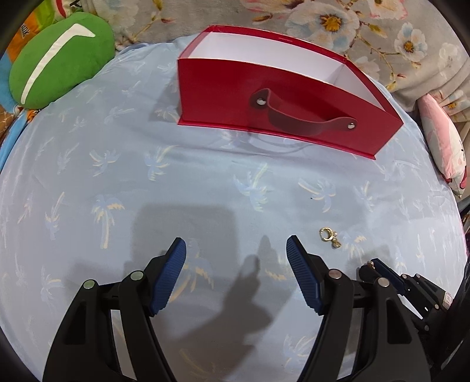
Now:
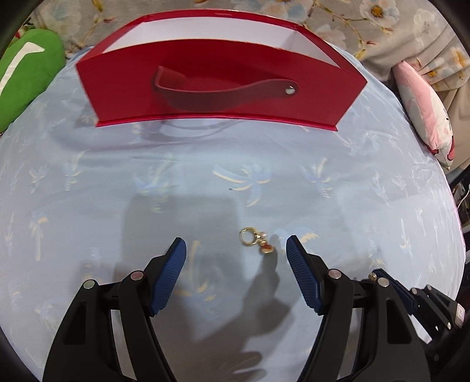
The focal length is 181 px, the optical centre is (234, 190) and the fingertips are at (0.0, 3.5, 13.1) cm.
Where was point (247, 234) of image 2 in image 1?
[324, 233]
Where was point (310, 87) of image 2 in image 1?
[363, 124]
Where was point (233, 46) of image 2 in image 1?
[316, 84]
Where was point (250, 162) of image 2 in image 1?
[322, 179]
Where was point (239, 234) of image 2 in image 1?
[319, 232]
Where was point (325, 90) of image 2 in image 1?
[373, 128]
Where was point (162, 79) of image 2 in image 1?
[270, 100]
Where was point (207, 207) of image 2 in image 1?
[296, 210]
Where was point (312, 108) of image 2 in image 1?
[361, 140]
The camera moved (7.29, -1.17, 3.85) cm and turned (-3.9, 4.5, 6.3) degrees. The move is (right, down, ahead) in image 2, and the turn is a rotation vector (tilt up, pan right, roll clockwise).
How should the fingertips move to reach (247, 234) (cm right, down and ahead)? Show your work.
In image 1: (324, 233)
Lens distortion: too large to triangulate
Depth: about 13.8 cm
Right of the camera = (x - centre x) * depth / focal length = (247 - 234) * 13.8 / 181 = 1.0 cm
Down from the camera = (y - centre y) * depth / focal length = (234 - 190) * 13.8 / 181 = 3.4 cm
Offset = (right, down, depth) - fingertips = (1.0, 3.4, 13.8) - (0.0, 3.5, 13.1) = (1.0, -0.1, 0.7) cm
If I closed now, would that point be between the fingertips? maybe
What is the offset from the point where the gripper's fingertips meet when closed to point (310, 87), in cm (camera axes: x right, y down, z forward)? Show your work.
In image 1: (363, 124)
Lens distortion: too large to triangulate
Depth: about 16.1 cm
Right of the camera: about 8.2 cm
Down from the camera: about -11.2 cm
Offset = (right, down, depth) - fingertips = (8.2, -11.2, 16.1) - (0.0, 3.5, 13.1) = (8.2, -14.7, 3.0) cm
If I closed now, would that point be between the fingertips? no
